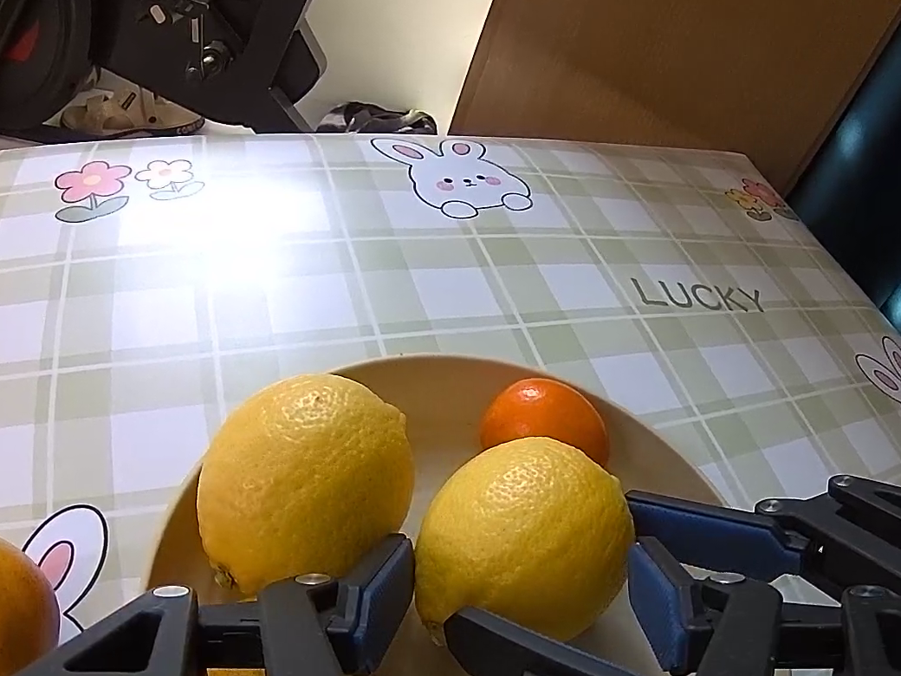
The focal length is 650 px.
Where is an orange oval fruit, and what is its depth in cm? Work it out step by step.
Location: (533, 407)
Opposite edges: (486, 409), (606, 426)
Apparent span = sqrt((606 - 486)^2 + (426 - 409)^2) = 121 px
Physical span: about 4.0 cm
Depth = focal length * physical span / apparent span = 650 * 4.0 / 121 = 21.5 cm
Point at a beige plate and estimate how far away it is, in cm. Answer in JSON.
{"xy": [442, 395], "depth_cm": 21.5}
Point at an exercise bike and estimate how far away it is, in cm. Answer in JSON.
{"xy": [220, 43], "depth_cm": 74.8}
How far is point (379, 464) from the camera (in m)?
0.158
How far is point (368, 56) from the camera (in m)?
1.037
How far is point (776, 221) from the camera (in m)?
0.450
